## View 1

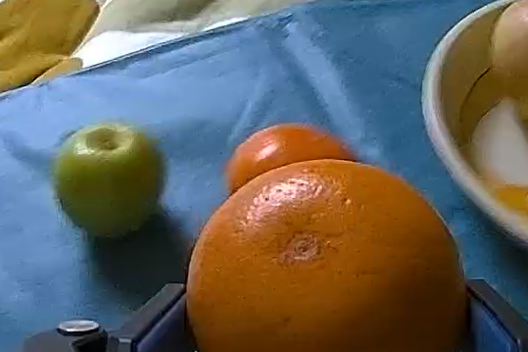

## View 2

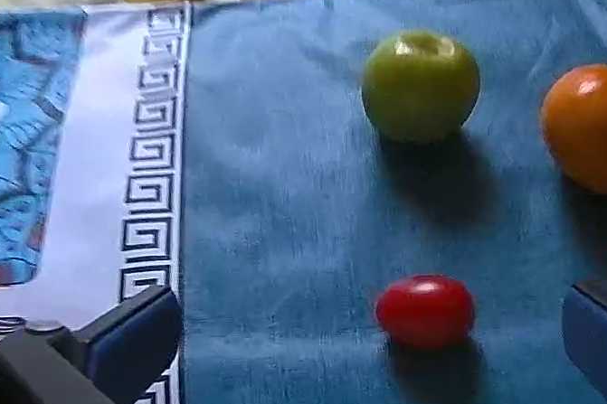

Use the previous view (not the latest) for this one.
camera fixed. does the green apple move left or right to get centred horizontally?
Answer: right
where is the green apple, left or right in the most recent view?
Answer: right
